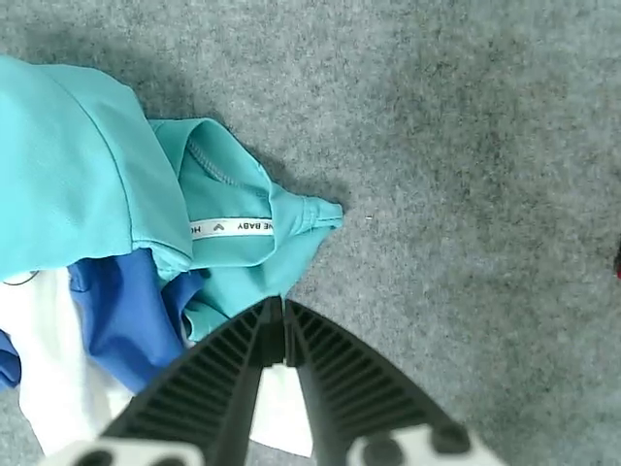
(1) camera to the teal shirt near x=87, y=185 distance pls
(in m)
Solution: It's about 0.18 m away.
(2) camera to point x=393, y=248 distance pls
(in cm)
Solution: The camera is 26 cm from point x=393, y=248.
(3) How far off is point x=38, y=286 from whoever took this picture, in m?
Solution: Looks like 0.19 m.
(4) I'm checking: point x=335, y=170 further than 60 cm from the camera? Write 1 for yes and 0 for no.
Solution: 0
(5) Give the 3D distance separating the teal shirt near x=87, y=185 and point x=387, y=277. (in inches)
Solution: Close to 7 in.
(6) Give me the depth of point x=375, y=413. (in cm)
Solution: The camera is 8 cm from point x=375, y=413.
